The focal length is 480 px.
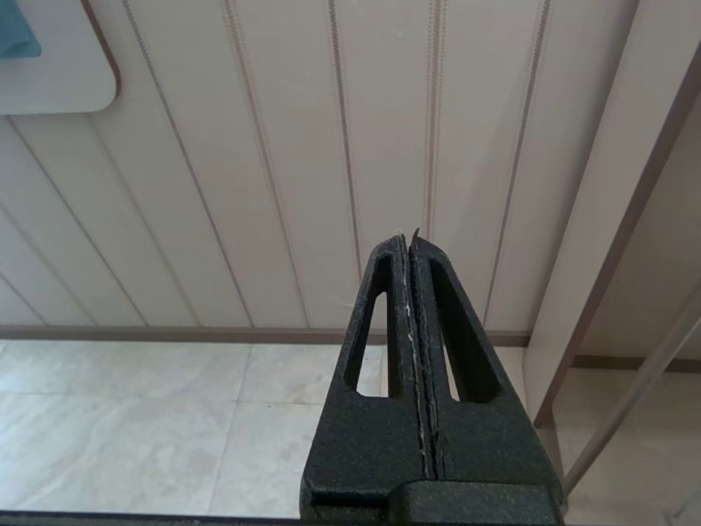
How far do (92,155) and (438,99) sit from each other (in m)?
0.507

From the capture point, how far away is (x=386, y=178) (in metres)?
0.703

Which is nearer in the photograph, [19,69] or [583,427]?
[19,69]

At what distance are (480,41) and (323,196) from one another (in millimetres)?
310

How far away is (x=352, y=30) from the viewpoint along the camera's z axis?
0.558m

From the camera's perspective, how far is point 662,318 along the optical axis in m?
0.843

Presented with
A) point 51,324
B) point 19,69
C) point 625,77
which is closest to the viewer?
point 625,77

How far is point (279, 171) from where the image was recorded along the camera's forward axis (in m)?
0.709

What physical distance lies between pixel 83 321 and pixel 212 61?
692mm

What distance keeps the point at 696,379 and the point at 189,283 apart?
990mm

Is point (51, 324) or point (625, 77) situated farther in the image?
point (51, 324)

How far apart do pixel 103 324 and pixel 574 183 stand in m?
0.949

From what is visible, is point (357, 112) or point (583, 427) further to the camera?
point (583, 427)

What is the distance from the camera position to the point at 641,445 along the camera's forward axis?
2.708ft

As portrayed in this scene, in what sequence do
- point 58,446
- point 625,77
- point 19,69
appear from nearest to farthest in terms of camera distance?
point 625,77 < point 19,69 < point 58,446

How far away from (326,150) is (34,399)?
0.816 metres

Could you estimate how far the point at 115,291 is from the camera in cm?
93.9

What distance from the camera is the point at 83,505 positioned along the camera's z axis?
0.852 metres

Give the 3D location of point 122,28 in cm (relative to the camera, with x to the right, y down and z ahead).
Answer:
(-27.3, -27.9, 57.5)

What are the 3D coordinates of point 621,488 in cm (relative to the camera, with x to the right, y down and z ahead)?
(46.3, 38.5, 78.7)

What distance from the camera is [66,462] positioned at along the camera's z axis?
0.885 metres

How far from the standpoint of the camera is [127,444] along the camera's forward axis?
0.889 meters

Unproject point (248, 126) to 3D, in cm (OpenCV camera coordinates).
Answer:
(-14.0, -18.8, 65.9)
